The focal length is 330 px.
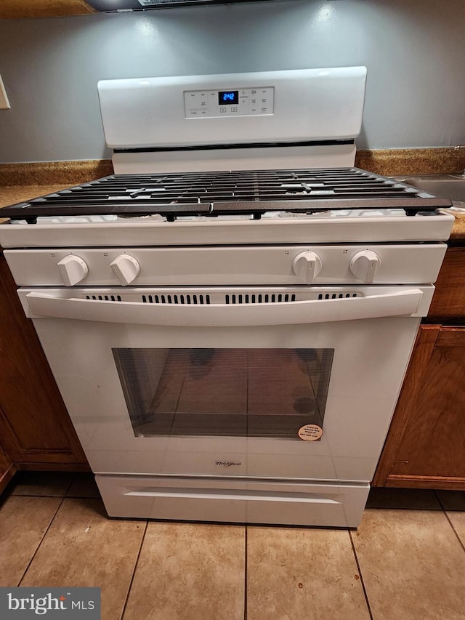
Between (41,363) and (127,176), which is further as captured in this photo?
(127,176)

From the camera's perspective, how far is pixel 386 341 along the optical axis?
25.0 inches

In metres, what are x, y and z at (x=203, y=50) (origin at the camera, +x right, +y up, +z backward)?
(-0.09, 0.80, -1.02)

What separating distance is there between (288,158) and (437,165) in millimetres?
504

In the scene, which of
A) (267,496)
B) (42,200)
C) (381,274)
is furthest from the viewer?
(267,496)

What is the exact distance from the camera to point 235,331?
2.07ft

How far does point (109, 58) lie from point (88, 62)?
0.07m

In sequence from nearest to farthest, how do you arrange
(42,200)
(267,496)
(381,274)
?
(381,274), (42,200), (267,496)

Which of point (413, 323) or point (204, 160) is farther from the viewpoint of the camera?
point (204, 160)

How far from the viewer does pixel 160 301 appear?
63 centimetres

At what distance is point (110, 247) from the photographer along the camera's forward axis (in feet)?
1.95

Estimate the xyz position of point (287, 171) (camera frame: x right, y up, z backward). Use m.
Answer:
(0.17, 0.43, -1.02)

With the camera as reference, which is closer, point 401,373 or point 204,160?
point 401,373

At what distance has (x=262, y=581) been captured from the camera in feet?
2.85

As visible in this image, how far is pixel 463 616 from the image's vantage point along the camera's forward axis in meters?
0.79

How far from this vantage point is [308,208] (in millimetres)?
552

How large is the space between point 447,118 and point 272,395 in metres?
1.05

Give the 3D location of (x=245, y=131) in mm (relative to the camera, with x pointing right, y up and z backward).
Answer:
(40, 534, -991)

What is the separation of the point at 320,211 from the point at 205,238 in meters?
0.20

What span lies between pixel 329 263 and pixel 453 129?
0.89 m

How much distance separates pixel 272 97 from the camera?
959mm

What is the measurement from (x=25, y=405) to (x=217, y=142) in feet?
3.07

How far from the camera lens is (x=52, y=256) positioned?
60 centimetres
